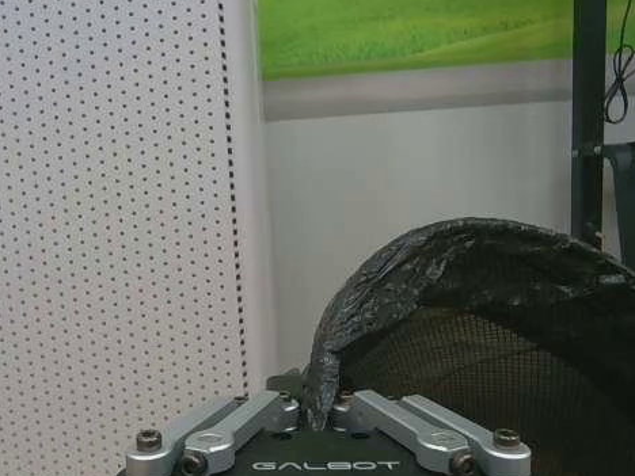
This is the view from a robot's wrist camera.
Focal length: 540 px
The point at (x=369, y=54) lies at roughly 115.0 centimeters from the camera.
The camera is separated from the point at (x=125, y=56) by 62.5 centimeters.
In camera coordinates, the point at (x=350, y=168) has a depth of 117.4 centimeters.
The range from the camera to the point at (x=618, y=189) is 92.1 centimeters.
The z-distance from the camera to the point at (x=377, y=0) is 114.0 centimeters.
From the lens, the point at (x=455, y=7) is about 114.2 centimeters away.
